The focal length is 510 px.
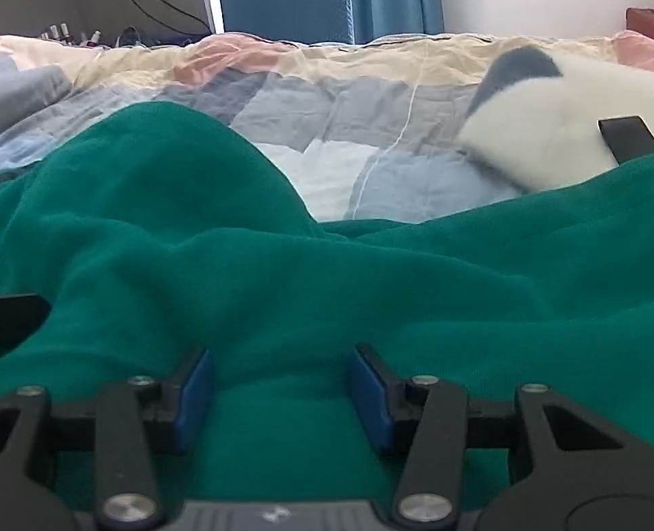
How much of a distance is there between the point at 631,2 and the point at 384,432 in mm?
2603

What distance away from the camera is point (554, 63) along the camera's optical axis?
43.1 centimetres

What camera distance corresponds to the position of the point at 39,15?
129.6cm

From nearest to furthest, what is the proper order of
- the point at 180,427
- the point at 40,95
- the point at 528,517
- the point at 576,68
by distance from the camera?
the point at 528,517, the point at 180,427, the point at 576,68, the point at 40,95

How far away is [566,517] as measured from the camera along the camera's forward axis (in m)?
0.054

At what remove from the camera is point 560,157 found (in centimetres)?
33.4

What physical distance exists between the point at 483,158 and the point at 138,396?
34.1 centimetres

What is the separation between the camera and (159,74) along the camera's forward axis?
0.677 m

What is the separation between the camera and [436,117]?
1.559 ft

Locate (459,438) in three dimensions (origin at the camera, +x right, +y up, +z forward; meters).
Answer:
(0.022, -0.029, 0.079)

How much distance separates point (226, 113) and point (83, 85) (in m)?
0.289

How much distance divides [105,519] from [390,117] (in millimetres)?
482

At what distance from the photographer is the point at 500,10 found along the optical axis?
2062 millimetres

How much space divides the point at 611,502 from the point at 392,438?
0.169ft

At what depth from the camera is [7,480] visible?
0.055 meters

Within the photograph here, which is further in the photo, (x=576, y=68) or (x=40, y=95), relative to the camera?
(x=40, y=95)

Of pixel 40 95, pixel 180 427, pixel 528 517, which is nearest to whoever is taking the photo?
pixel 528 517

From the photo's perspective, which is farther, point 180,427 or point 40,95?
point 40,95

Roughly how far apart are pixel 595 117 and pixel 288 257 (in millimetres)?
326

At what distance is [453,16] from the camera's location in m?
2.143

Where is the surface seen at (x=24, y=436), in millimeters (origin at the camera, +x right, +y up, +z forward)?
(-49, -29, 68)

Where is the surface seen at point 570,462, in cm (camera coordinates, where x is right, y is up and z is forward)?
(3.7, -2.9, 6.6)

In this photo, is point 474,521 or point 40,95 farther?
point 40,95
